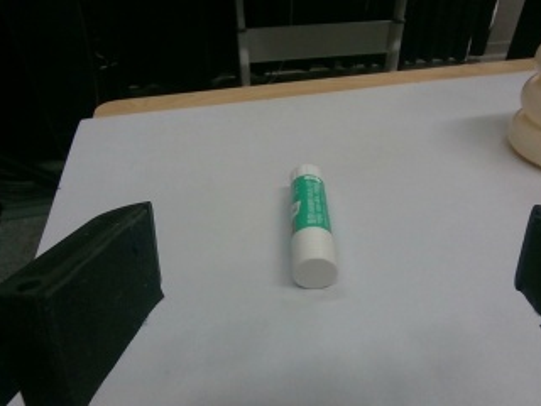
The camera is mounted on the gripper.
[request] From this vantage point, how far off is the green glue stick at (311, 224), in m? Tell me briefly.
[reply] Approximately 0.2 metres.
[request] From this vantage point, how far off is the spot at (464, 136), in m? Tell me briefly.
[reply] Approximately 0.3 metres.
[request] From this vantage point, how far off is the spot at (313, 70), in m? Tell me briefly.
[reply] Approximately 2.2 metres.
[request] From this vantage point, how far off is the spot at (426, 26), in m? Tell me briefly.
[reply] Approximately 2.2 metres.
